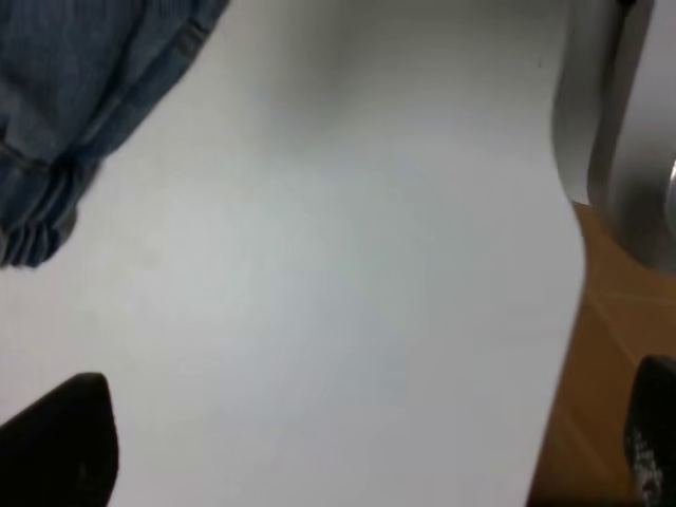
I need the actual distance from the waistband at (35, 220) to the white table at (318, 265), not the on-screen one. roughly 0.097 metres
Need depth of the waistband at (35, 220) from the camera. roughly 0.219 metres
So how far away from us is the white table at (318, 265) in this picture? roughly 0.233 metres
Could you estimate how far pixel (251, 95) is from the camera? roughly 0.213 metres
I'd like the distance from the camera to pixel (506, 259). roughly 0.229 metres
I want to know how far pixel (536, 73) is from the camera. roughly 0.208 metres
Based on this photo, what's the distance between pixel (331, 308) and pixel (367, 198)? roughly 0.045 metres
